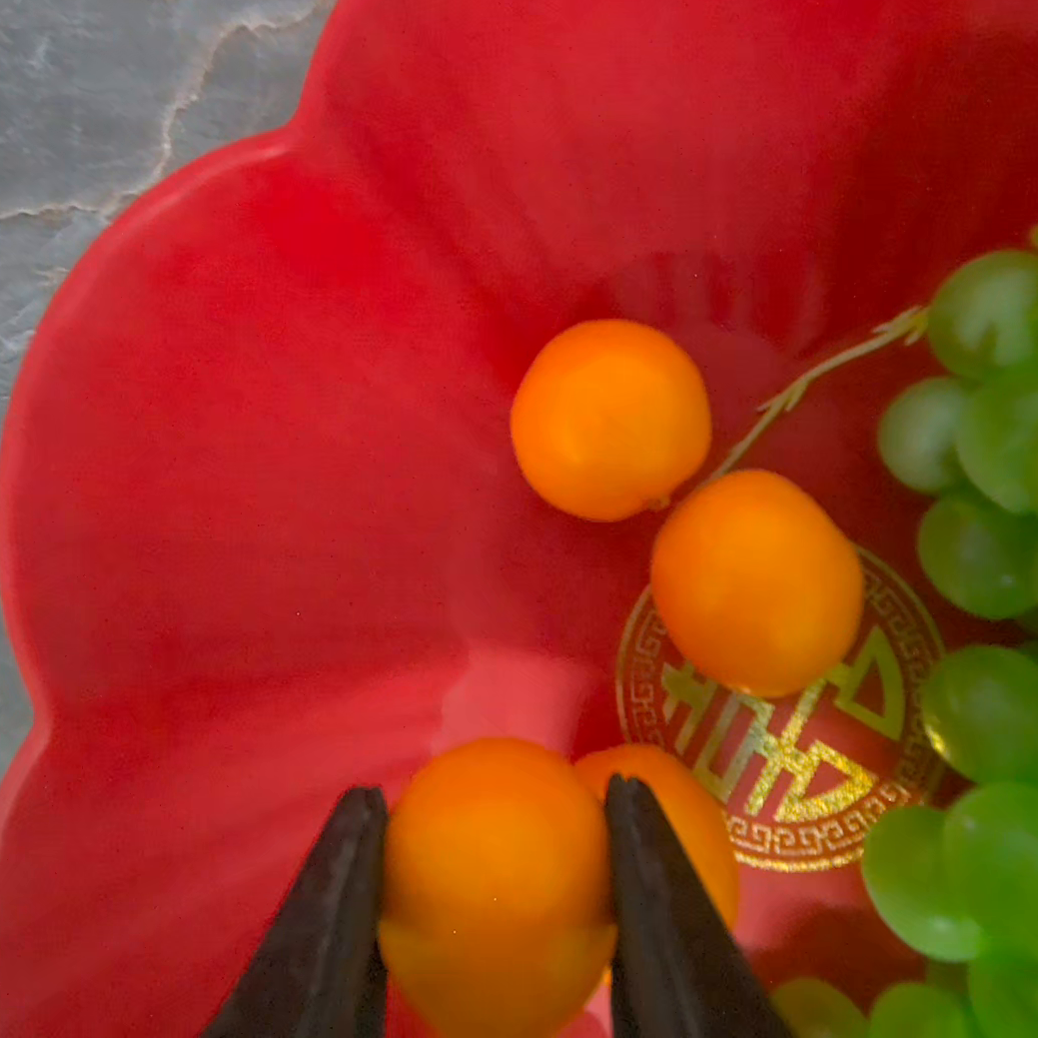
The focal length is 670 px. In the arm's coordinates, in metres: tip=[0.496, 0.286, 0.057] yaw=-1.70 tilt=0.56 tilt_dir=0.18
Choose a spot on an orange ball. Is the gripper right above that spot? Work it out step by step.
Orange ball: at (608, 403)
Where the gripper would land: (484, 820)
Error right in the picture: about 0.018 m
Error up in the picture: about 0.056 m
Picture right, in the arm's axes = (cos(yaw), sin(yaw)) = (cos(-1.70), sin(-1.70)) = (-0.129, -0.992)
Picture up, in the arm's axes = (-sin(yaw), cos(yaw)) = (0.992, -0.129)
Move = error right * picture right + error up * picture up = 0.018 * (-0.129, -0.992) + 0.056 * (0.992, -0.129) = (0.053, -0.025) m
New position = tip + move = (0.496, 0.286) + (0.053, -0.025) = (0.549, 0.261) m
Length of the move = sqrt(0.053^2 + (-0.025)^2) = 0.059 m
Lined up (within 0.02 m)? 0.059 >= 0.02, so no
